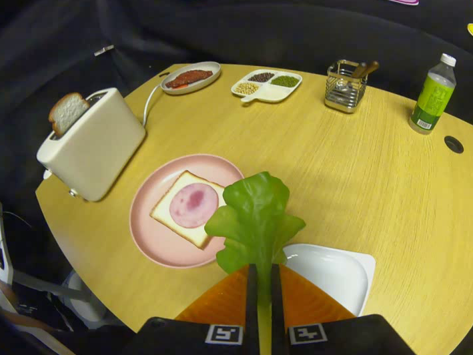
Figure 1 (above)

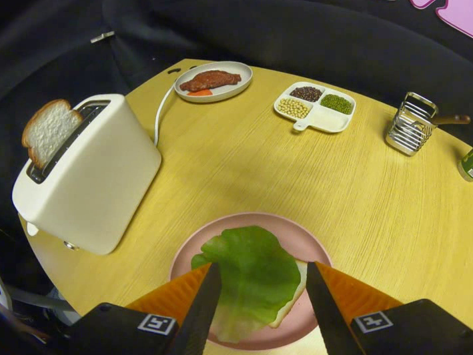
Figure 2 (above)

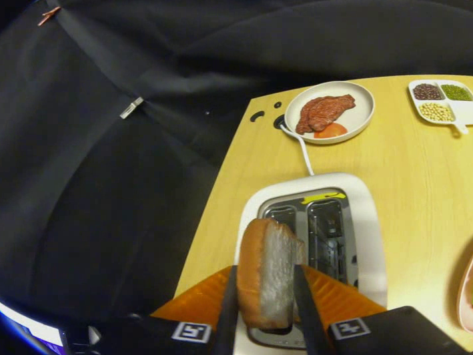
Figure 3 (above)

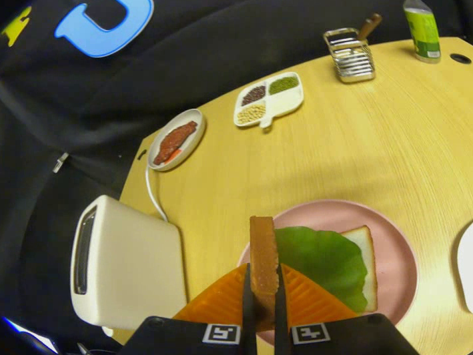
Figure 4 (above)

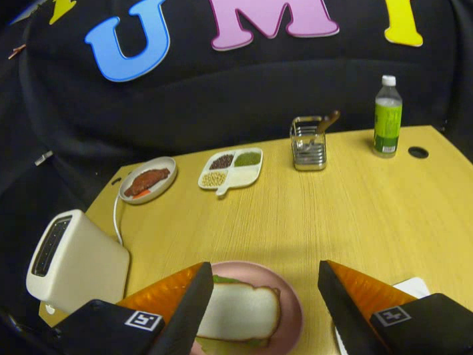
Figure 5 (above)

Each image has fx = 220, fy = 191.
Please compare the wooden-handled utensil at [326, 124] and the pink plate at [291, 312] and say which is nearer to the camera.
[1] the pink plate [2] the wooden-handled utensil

1

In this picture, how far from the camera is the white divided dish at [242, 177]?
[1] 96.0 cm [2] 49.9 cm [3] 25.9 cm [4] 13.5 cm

2

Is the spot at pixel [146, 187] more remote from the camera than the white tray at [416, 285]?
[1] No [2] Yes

2

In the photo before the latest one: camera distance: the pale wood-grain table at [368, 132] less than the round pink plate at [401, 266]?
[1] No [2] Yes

1

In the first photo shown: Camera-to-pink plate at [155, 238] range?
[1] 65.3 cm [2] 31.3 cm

2

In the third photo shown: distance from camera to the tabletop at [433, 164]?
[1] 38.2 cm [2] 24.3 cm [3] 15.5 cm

2

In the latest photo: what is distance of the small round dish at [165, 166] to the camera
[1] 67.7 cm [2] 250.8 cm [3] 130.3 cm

1

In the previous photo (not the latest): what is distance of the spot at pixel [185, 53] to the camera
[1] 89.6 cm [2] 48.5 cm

2

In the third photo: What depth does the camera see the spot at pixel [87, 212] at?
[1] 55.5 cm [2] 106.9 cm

1

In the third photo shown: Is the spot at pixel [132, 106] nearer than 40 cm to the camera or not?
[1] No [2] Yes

1

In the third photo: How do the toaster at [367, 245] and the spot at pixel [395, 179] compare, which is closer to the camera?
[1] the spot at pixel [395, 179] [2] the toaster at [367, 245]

2

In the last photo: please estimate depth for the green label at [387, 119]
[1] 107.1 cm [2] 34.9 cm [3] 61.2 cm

2

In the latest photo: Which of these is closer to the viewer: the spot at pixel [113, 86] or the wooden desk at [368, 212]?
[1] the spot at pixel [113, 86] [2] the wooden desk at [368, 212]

2

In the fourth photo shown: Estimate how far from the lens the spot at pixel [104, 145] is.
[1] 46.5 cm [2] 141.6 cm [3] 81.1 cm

3

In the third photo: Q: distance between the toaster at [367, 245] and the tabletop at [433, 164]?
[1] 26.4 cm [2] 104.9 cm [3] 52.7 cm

1

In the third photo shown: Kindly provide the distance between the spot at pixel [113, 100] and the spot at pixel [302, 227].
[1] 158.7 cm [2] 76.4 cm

2

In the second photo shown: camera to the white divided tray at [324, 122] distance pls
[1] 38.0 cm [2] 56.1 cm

1

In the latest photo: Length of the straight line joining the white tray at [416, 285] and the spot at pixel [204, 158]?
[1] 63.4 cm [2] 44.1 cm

1

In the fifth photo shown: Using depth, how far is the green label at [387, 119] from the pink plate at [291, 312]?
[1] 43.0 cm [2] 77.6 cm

1

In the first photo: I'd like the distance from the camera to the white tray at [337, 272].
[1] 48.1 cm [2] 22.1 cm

2

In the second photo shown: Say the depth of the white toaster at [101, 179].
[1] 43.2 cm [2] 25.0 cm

2

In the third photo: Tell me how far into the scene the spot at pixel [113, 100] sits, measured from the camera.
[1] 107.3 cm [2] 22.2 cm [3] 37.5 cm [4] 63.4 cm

4

